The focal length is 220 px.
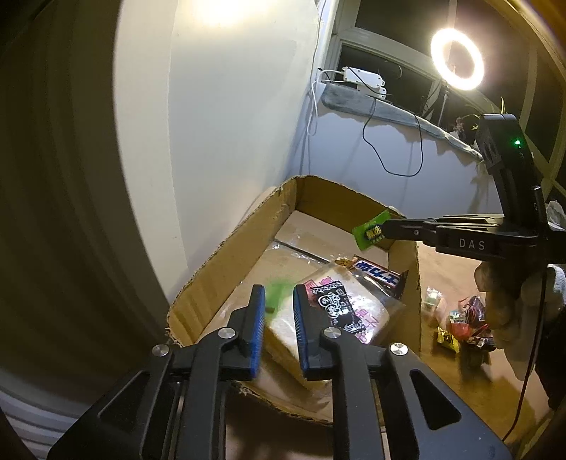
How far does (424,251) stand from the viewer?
1.006ft

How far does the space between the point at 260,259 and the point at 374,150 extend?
0.59 meters

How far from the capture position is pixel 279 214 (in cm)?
26.3

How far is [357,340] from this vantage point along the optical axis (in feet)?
0.23

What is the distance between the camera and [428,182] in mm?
626

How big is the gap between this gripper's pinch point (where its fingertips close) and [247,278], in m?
0.09

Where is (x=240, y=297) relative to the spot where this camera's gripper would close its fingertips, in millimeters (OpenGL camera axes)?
(-35, -24, -65)

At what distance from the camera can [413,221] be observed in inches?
6.51

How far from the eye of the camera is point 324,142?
25.65 inches

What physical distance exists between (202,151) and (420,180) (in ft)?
2.47

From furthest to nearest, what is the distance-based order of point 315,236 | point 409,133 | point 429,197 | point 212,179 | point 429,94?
point 429,94, point 429,197, point 409,133, point 315,236, point 212,179

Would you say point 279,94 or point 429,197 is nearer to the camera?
point 279,94

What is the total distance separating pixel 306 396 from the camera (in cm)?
13.4

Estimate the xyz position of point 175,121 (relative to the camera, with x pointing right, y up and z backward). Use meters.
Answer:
(-0.055, 0.060, -0.096)

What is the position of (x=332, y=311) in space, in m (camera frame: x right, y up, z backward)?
(0.040, -0.057, -0.150)

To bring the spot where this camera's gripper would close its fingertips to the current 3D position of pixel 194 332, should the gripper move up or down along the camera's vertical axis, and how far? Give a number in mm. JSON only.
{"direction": "down", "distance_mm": 39}

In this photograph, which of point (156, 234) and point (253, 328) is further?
point (156, 234)

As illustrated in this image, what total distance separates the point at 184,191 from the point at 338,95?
61.6 centimetres

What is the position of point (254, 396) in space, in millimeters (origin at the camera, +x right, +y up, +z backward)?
(-12, -79, -85)

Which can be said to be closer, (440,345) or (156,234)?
(156,234)

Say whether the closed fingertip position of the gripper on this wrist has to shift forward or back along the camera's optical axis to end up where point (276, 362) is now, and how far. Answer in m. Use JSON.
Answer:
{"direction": "forward", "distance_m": 0.023}

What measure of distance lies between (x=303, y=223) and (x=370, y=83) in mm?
553

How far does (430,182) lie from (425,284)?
22.07 inches

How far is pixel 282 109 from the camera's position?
0.35 m

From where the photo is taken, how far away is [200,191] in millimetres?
158

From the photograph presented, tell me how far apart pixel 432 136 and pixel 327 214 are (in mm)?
567

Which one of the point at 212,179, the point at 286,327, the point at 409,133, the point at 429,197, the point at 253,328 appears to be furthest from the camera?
the point at 429,197
